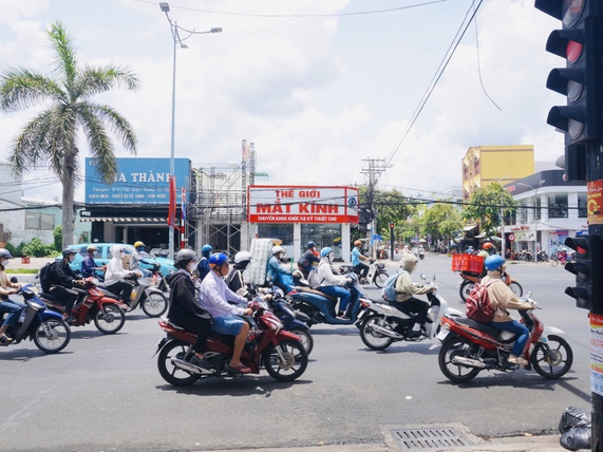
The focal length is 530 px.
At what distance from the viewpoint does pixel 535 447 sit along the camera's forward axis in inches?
178

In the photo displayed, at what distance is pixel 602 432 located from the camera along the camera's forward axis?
3.78 metres

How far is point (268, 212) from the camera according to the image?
35654 mm

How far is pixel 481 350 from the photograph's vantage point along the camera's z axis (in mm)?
6498

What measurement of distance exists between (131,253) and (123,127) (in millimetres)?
9244

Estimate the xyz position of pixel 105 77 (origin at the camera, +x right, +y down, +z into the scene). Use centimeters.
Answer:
(-809, -611, 2179)

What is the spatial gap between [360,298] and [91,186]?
30.5 meters

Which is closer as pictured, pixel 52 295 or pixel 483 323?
pixel 483 323

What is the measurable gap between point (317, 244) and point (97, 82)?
61.2 ft

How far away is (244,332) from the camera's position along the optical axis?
20.6 feet

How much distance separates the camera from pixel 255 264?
1080 centimetres

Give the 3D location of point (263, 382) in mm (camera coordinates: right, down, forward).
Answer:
(-478, 1971, 6652)

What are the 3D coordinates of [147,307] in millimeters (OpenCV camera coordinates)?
(-3584, 1903, 12301)

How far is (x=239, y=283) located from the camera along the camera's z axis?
375 inches

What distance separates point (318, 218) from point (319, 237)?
1.45 metres

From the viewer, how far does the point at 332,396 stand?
20.0ft

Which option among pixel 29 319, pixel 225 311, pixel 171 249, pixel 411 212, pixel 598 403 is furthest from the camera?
pixel 411 212

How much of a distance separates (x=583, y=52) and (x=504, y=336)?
12.1ft

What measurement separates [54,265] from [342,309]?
5.28 metres

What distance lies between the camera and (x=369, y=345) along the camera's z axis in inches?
334

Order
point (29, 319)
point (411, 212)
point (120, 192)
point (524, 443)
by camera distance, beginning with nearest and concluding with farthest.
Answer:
point (524, 443) < point (29, 319) < point (120, 192) < point (411, 212)

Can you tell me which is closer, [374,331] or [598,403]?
[598,403]

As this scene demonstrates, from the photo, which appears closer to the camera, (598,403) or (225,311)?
(598,403)
